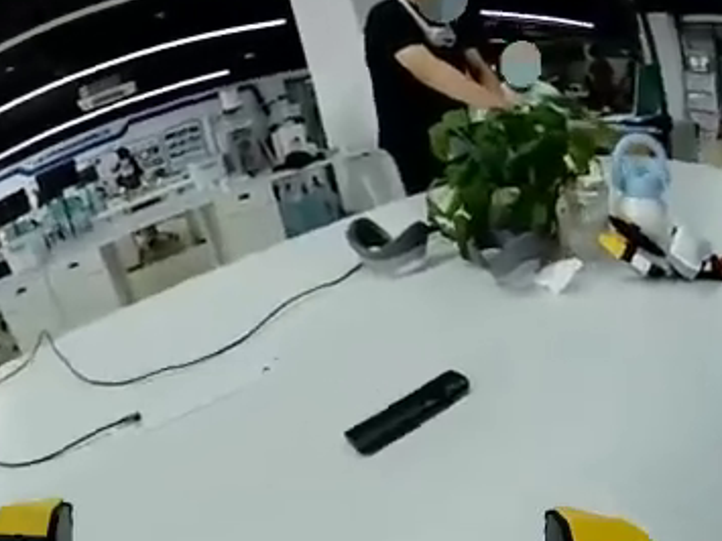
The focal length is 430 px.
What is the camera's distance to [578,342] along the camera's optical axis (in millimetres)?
490

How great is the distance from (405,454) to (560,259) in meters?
0.440

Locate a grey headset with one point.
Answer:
[389, 241]

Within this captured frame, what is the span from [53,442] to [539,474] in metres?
0.658

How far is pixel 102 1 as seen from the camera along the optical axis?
7.973 ft

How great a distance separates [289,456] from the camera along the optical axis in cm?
42.3

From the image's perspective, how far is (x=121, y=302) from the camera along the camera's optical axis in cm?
233.9

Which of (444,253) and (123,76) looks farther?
(123,76)

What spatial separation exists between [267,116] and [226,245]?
3.037 meters

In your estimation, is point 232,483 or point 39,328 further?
point 39,328

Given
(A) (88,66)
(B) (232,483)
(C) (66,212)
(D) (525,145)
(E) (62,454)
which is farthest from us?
(C) (66,212)

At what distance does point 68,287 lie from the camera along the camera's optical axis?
2130 millimetres

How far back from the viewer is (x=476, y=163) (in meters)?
0.712

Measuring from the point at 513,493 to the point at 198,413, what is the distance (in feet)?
1.332

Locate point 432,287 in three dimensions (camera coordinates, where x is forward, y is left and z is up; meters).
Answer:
(0.728, -0.122, -0.029)

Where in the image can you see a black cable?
(131, 381)

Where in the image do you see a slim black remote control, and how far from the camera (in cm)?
[407,411], 44.1 cm

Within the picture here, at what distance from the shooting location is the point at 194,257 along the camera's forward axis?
132.00 inches

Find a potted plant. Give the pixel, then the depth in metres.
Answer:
[515, 171], 0.668 metres

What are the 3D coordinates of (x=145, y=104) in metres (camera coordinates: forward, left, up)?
(4.395, 2.510, 2.030)

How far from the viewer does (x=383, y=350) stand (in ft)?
1.908
